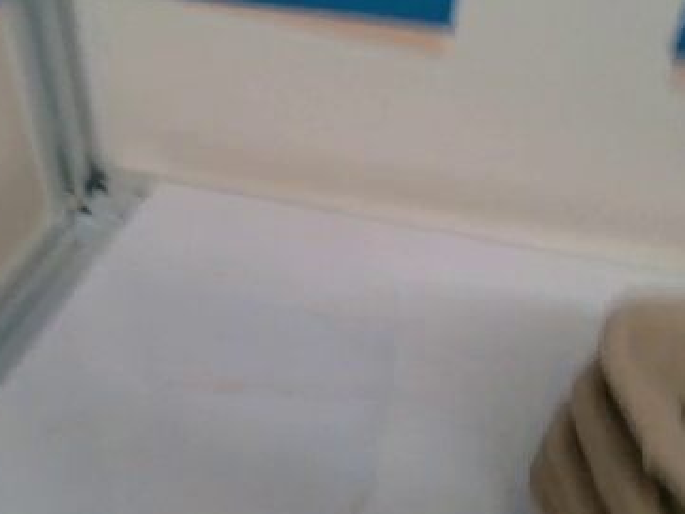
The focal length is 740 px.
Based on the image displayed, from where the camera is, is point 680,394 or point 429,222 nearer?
point 680,394

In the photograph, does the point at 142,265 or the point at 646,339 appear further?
the point at 142,265

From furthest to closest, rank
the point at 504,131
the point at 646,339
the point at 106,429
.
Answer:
the point at 504,131 → the point at 106,429 → the point at 646,339

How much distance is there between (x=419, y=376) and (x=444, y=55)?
0.202 m

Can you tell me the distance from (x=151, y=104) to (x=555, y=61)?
27.8 centimetres

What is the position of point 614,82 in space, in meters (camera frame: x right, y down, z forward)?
(0.161, -0.103, 0.463)

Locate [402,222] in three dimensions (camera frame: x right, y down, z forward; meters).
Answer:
(0.041, -0.024, 0.529)

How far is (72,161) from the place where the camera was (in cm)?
55.7

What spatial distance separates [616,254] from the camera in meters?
0.512

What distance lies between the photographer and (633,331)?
10.86 inches

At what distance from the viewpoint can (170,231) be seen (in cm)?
50.2

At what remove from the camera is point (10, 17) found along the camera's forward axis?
479 millimetres

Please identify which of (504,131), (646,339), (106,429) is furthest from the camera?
(504,131)

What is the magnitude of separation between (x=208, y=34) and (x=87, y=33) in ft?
0.302

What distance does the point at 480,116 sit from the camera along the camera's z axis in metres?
0.493

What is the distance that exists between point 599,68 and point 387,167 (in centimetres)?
14.8

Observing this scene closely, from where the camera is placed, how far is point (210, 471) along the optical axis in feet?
1.161

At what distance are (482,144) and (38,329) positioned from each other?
1.014ft

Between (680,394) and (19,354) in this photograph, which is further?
(19,354)

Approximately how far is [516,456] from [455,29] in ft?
0.831

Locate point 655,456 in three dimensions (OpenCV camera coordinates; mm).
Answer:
(96, 61, 233)

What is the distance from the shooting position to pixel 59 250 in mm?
516

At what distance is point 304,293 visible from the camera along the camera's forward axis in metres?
0.461
